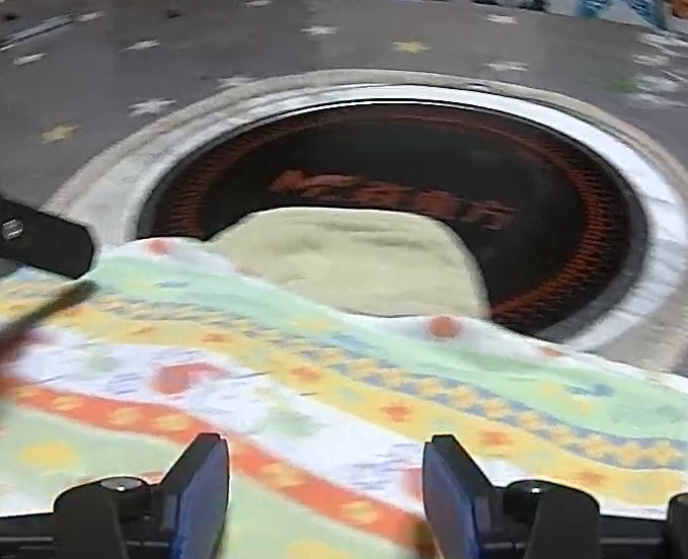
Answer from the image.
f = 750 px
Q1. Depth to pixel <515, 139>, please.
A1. The depth is 0.400m.

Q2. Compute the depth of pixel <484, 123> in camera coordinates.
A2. Approximately 0.417m.

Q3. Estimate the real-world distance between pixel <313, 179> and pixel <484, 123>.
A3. Straight line: 0.113m.

